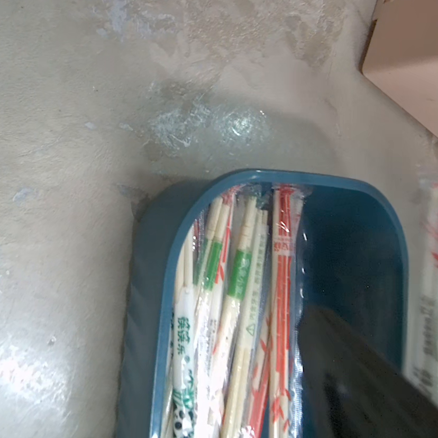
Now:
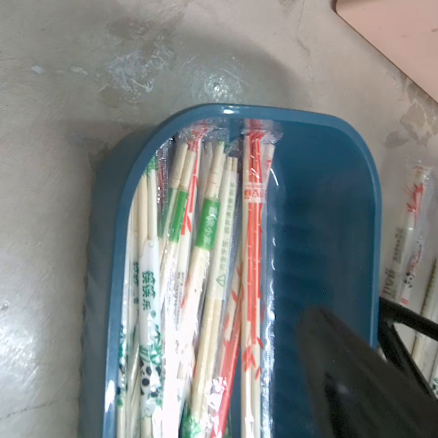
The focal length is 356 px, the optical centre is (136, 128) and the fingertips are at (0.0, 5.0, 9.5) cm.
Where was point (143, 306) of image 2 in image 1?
[177, 351]
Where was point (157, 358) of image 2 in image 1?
[189, 403]
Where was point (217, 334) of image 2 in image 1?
[245, 383]
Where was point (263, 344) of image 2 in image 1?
[291, 396]
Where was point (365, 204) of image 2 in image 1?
[393, 264]
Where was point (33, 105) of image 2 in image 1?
[85, 157]
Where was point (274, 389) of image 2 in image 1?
out of view
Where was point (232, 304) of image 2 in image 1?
[261, 353]
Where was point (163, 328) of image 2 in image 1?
[196, 373]
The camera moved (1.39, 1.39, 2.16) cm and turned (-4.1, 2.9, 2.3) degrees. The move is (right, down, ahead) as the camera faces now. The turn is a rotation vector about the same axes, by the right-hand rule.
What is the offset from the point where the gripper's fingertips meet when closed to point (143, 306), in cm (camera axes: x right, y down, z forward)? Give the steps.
Match in image 1: (177, 351)
Lens distortion: small
Without the rotation = (177, 351) rotated by (4.1, -2.9, -2.3) degrees = (166, 315)
Shift in x = 166 − 143 = 23 px
Pixels from centre = 166 − 136 = 30 px
Depth = (focal length × move right − pixels from centre × move ahead) / shift = (356 × 1.39 − 30 × 2.16) / 23 = (494.84 − 64.8) / 23 = 430.04 / 23 = 18.7 cm
Right of the camera ≈ 0.4 cm
Down from the camera ≈ 8.8 cm
Offset = (right, down, depth) − fingertips = (0.4, 8.8, 18.7) − (0.0, 5.0, 9.5) = (0.4, 3.8, 9.2) cm
Would the fingertips close on that exact spot? no
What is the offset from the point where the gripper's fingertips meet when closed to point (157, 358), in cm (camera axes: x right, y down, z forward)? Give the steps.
Match in image 1: (189, 403)
Lens distortion: small
Without the rotation = (189, 403) rotated by (4.1, -2.9, -2.3) degrees = (178, 361)
Shift in x = 178 − 157 = 21 px
Pixels from centre = 178 − 136 = 42 px
Depth = (focal length × move right − pixels from centre × move ahead) / shift = (356 × 1.39 − 42 × 2.16) / 21 = (494.84 − 90.72) / 21 = 404.12 / 21 = 19.2 cm
Right of the camera ≈ 1.1 cm
Down from the camera ≈ 11.7 cm
Offset = (right, down, depth) − fingertips = (1.1, 11.7, 19.2) − (0.0, 5.0, 9.5) = (1.1, 6.7, 9.7) cm
Would the fingertips close on that exact spot? no
